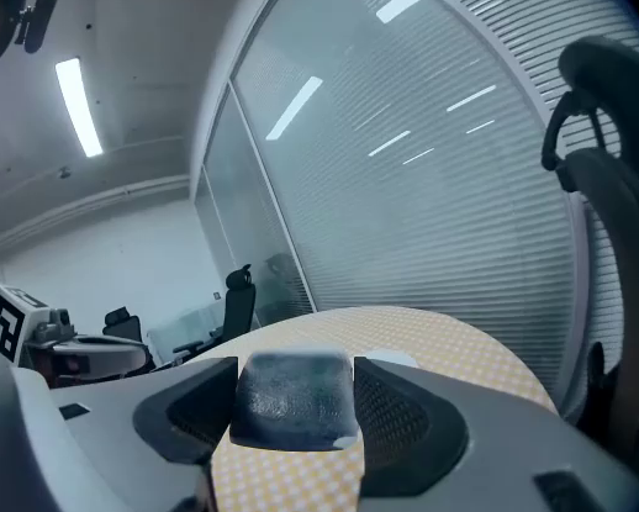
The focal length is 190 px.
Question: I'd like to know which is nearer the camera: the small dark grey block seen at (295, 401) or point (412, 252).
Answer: the small dark grey block seen at (295, 401)

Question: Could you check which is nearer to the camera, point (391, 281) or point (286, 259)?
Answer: point (391, 281)

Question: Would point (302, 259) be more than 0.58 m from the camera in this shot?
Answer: yes

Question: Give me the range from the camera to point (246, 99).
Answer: 0.928 m

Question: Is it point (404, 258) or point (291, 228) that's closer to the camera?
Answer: point (404, 258)

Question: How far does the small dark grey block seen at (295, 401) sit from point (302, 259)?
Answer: 0.949 m

